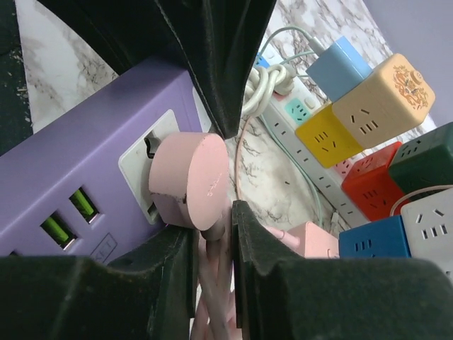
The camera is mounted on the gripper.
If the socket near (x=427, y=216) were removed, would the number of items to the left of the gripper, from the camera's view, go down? No
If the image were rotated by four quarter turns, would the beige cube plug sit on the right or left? Right
